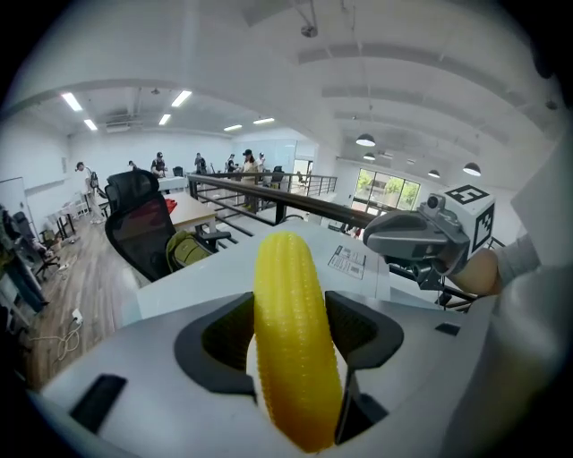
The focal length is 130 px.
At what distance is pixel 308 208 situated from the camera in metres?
0.72

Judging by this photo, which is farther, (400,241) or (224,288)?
(224,288)

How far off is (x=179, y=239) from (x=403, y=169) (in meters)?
7.78

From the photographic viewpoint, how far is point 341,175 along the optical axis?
6.21m

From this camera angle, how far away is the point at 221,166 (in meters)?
6.10

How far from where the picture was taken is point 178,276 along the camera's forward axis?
17.2 cm

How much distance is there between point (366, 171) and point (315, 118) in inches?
155.71

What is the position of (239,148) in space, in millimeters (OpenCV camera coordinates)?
(-2232, -3786, 5728)

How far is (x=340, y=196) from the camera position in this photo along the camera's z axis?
6.55m

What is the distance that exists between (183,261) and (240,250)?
1.984 ft

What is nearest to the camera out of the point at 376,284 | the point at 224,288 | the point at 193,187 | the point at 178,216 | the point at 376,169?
the point at 224,288

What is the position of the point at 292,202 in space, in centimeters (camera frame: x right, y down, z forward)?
(3.3, -14.6, 76.0)

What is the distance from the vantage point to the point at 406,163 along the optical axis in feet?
15.02

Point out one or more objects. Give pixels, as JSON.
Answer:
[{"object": "corn cob", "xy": [284, 268]}]

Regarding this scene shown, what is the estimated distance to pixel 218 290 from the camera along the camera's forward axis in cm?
16.7

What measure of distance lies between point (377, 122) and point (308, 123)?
2.67 meters

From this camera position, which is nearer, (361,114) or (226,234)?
(226,234)

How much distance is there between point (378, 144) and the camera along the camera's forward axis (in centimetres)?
486.0
